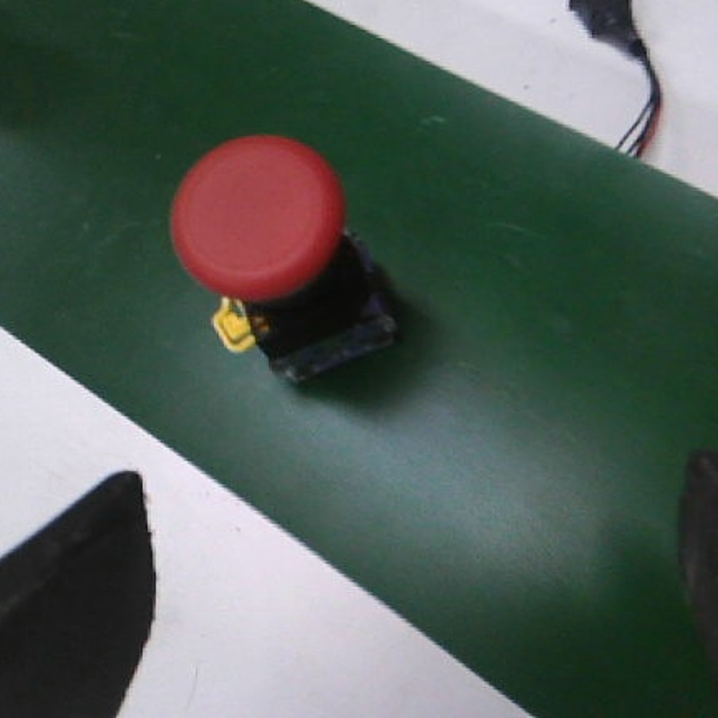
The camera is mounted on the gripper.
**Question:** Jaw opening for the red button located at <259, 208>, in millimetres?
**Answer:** approximately 38 mm

